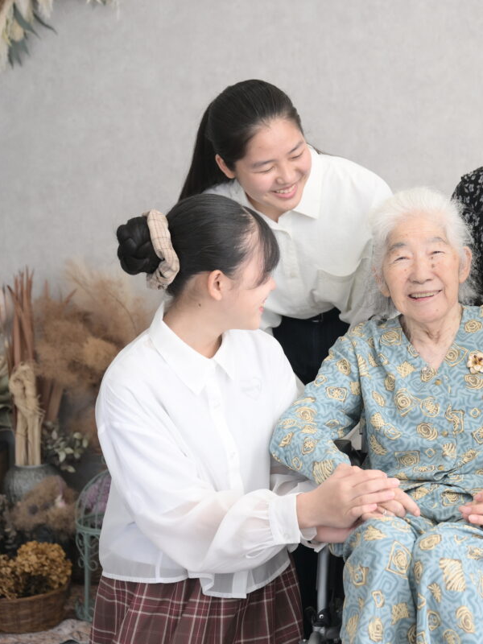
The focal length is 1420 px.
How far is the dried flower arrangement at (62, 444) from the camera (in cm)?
410.0
